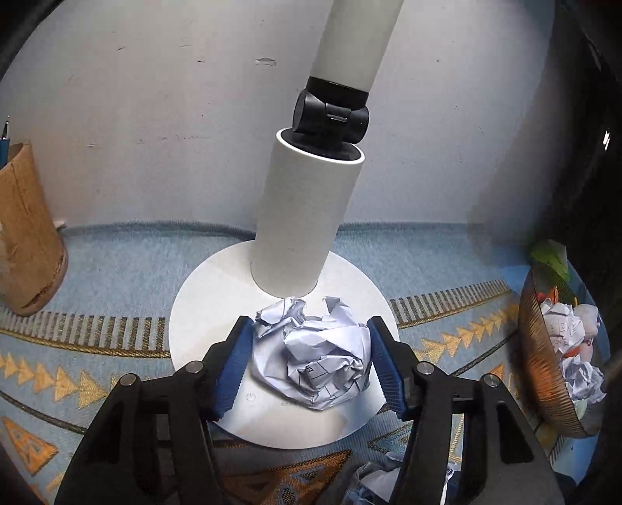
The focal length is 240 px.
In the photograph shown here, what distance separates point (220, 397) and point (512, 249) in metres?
0.590

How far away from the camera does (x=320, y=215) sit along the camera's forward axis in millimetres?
116

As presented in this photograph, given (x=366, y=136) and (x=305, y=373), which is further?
(x=366, y=136)

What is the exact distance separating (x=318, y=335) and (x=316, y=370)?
16 millimetres

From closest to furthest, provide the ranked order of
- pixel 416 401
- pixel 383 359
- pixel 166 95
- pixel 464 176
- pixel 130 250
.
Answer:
pixel 416 401 < pixel 383 359 < pixel 166 95 < pixel 130 250 < pixel 464 176

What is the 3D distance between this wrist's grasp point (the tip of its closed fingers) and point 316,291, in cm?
4.3

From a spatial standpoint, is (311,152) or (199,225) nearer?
(311,152)

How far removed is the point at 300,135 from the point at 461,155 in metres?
0.202

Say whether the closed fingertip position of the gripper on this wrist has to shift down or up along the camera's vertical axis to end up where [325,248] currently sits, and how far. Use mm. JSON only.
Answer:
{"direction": "up", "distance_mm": 41}

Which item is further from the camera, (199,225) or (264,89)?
(199,225)

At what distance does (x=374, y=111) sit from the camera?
0.511ft

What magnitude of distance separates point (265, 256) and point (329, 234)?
41 millimetres

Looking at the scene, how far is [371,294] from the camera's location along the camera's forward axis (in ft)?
0.597

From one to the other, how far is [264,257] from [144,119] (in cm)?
13.3

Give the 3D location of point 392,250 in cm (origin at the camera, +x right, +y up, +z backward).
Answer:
(9.2, 1.0, -25.2)

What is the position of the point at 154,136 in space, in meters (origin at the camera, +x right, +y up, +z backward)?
(-0.109, 0.087, -0.127)

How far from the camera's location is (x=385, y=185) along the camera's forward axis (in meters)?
0.213

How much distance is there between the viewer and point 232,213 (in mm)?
196

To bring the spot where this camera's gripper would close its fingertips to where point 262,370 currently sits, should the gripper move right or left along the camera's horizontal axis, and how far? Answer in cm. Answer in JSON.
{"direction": "left", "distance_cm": 2.2}

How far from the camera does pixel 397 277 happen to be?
22.8cm

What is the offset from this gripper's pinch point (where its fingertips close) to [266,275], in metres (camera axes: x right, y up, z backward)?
(-0.027, 0.025, -0.022)

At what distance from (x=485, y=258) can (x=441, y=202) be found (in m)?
0.158

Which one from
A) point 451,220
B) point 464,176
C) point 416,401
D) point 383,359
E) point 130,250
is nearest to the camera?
point 416,401

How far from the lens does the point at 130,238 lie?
0.170 metres

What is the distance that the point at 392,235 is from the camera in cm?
25.7

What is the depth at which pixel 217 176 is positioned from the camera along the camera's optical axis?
0.167 metres

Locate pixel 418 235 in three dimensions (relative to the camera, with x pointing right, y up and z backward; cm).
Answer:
(13.3, 2.9, -26.8)
